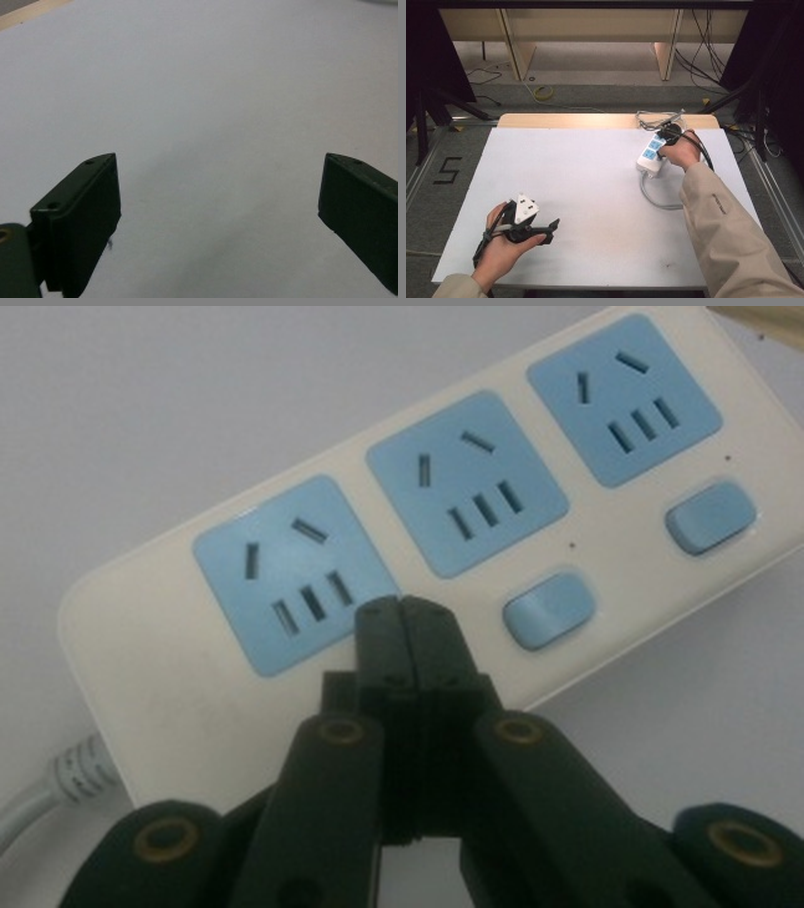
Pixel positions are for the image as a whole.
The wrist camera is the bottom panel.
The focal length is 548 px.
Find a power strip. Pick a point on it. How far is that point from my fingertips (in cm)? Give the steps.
Where the fingertips would meet: at (393, 638), depth: about 11.2 cm
Power strip: at (448, 542), depth: about 11.6 cm
Forward = object depth - fingertip depth = 11.6 - 11.2 = 0.4 cm
Right of the fingertips: about 1.2 cm
Down from the fingertips: about -2.0 cm
Straight-line distance = sqrt(forward^2 + right^2 + down^2) = sqrt(0.4^2 + 1.2^2 + (-2.0)^2) = 2.4 cm
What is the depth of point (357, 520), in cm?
11.7
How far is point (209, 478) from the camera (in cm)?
15.1
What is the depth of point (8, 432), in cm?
15.3
